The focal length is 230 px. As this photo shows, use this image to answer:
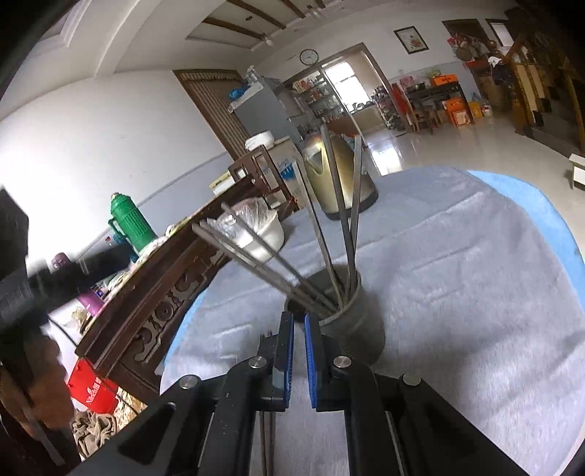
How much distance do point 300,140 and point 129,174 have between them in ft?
6.75

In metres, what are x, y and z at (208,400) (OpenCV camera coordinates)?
(-0.033, 0.054, 0.068)

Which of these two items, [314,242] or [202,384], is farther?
[314,242]

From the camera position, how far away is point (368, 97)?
3.46 m

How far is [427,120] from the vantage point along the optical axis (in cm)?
284.7

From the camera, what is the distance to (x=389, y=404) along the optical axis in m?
0.07

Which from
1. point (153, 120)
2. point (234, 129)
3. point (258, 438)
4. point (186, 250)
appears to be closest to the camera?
point (258, 438)

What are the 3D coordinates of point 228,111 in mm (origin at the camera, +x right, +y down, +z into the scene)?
(-930, -1998, 2505)

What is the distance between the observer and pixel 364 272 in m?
0.37

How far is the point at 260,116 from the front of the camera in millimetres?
2514

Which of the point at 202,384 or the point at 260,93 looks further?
the point at 260,93

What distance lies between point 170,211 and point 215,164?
33.48 inches

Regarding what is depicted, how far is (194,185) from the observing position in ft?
6.35

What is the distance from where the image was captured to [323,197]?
54.5 centimetres

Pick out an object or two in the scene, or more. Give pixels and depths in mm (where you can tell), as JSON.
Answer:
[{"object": "dark carved wooden sideboard", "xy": [164, 293], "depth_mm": 604}, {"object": "red box", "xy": [91, 391]}, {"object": "gold-coloured metal kettle", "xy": [343, 174]}, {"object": "pale grey fleece tablecloth", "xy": [457, 293], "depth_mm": 231}, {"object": "green plastic thermos", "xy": [129, 223], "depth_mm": 809}]

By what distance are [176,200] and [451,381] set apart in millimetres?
2093

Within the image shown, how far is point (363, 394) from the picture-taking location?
0.06 metres

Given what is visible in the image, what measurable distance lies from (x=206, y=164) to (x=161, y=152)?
1.807 feet
